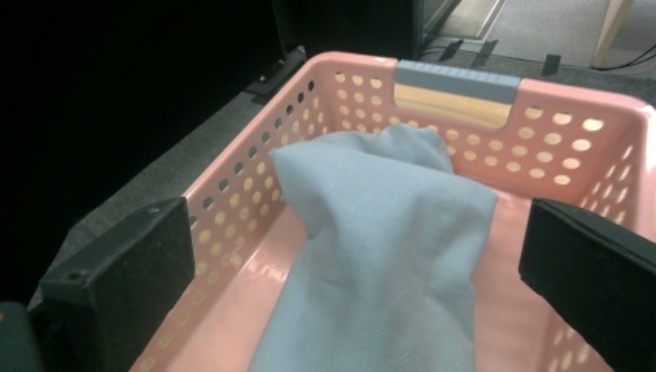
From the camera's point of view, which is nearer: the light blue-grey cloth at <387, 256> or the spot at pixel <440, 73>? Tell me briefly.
It's the light blue-grey cloth at <387, 256>.
